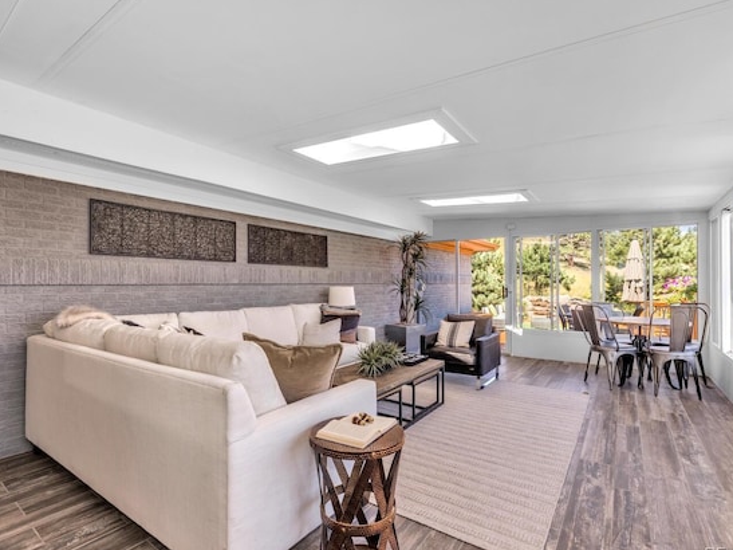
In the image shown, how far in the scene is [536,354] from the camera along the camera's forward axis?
7.19m

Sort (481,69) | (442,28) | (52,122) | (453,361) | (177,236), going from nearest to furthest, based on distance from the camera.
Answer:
(442,28)
(481,69)
(52,122)
(177,236)
(453,361)

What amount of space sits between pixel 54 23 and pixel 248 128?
4.66 feet

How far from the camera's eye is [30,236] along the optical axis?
304cm

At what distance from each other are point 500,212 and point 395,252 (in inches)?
75.9

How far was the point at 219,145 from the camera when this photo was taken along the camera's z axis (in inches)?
147

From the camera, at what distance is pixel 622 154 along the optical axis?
3741 millimetres

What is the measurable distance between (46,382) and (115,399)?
1.08 m

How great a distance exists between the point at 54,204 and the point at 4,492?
80.1 inches

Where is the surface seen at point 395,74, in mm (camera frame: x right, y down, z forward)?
(171, -1167, 2387)

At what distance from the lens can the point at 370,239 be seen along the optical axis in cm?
685

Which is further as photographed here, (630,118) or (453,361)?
(453,361)

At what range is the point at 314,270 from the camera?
18.6ft

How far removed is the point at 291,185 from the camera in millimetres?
4706

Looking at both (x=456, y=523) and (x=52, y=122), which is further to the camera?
(x=52, y=122)

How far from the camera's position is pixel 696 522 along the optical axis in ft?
7.39

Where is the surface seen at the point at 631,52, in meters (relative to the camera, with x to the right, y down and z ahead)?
(1.35, -1.13, 2.11)

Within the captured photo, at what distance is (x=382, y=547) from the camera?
174cm

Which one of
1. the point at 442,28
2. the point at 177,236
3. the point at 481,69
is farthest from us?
the point at 177,236

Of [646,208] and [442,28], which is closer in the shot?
[442,28]

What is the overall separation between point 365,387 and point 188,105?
2.29 meters

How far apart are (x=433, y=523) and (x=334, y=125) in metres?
2.76

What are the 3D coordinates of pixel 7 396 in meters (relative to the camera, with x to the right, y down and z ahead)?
(-2.64, 0.89, 2.96)
